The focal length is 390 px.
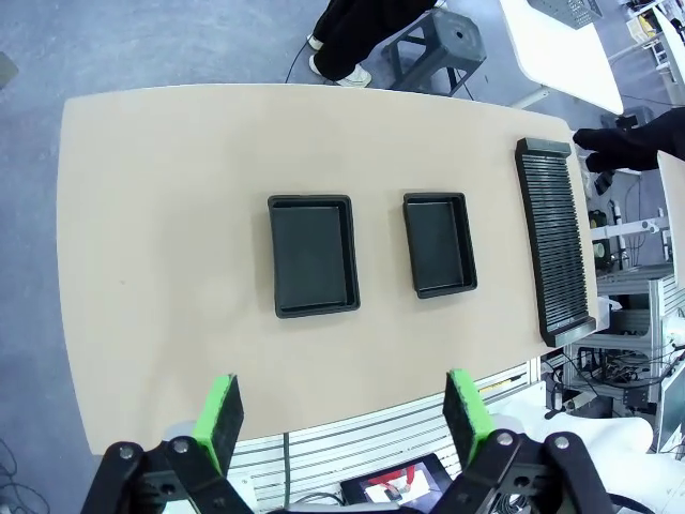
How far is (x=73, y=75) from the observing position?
47.35 inches

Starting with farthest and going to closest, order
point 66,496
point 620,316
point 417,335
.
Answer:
point 620,316, point 66,496, point 417,335

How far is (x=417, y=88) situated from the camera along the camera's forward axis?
1.745 metres

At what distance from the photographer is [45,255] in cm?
116.3

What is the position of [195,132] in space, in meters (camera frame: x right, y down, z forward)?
(-0.241, -0.213, 0.577)

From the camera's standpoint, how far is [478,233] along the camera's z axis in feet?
2.487

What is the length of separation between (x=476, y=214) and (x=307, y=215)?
14.11 inches

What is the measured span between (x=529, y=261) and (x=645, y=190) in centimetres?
297.0

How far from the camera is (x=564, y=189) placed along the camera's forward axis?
2.767ft

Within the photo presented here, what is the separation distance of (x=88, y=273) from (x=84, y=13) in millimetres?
1581

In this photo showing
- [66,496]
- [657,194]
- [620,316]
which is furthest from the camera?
[657,194]

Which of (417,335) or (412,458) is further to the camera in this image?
(412,458)

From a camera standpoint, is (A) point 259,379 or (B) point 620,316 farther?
(B) point 620,316

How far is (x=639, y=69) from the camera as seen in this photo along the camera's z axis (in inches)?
115.74

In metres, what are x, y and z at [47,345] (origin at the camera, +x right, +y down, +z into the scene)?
(-1.127, 0.318, 1.141)

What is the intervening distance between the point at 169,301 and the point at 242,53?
4.482 ft

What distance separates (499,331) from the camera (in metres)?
0.761

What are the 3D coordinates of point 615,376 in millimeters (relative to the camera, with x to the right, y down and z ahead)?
(1592, 665, 1770)

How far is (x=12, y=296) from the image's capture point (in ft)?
3.604

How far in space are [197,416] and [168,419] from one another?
48 mm

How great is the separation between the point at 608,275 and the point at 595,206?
549 mm

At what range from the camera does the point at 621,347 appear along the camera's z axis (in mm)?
1515

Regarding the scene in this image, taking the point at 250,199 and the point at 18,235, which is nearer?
the point at 250,199
